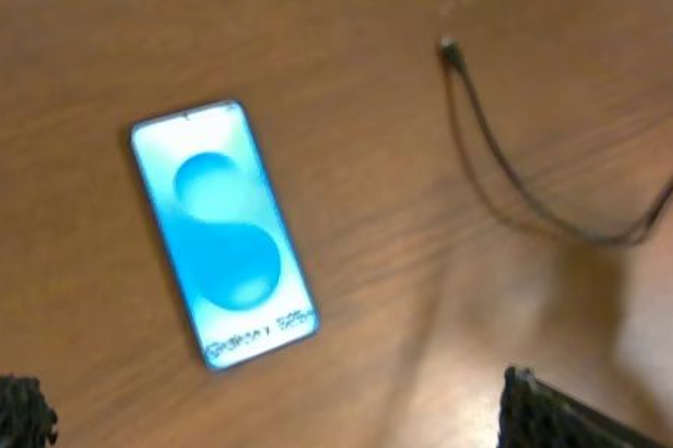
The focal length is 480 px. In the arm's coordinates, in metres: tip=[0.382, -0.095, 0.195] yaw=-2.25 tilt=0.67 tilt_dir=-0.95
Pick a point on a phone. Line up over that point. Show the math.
Phone: at (238, 270)
Going straight down, the gripper lands at: (206, 350)
Offset right in the image ≈ 0.018 m
Offset up in the image ≈ 0.048 m
Image right, in the arm's axes = (cos(yaw), sin(yaw)) = (cos(-2.25), sin(-2.25)) = (-0.628, -0.778)
Image up, in the arm's axes = (-sin(yaw), cos(yaw)) = (0.778, -0.628)
Move = offset right · image right + offset up · image up = 0.018 · (-0.628, -0.778) + 0.048 · (0.778, -0.628) = (0.026, -0.044) m
Target = tip + move = (0.382, -0.095) + (0.026, -0.044) = (0.408, -0.139) m
Length of the move = √(0.026² + (-0.044)²) = 0.051 m
Lined up before the move (within 0.02 m)? 0.051 ≥ 0.02, so no
